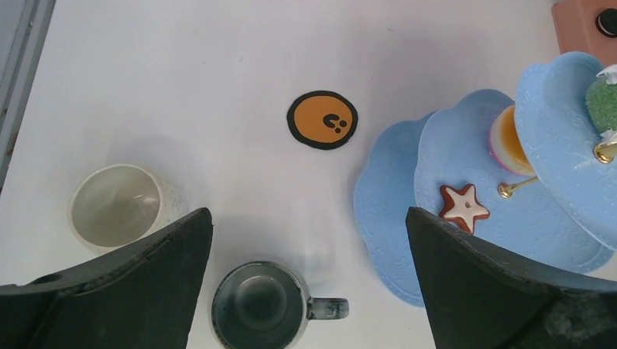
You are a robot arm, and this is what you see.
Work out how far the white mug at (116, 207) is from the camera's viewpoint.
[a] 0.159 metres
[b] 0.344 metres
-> [b] 0.344 metres
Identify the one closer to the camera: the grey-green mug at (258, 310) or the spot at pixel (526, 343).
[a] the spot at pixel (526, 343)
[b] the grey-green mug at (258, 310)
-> [a] the spot at pixel (526, 343)
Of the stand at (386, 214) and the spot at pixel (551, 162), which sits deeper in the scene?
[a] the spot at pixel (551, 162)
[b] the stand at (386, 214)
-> [b] the stand at (386, 214)
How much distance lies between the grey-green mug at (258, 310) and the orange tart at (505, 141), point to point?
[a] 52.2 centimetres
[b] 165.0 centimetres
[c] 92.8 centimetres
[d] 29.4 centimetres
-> [d] 29.4 centimetres
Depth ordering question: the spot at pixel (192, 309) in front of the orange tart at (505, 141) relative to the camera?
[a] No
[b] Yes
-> [b] Yes
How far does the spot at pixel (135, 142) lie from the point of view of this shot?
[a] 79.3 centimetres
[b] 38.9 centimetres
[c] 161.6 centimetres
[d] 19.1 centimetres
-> [b] 38.9 centimetres
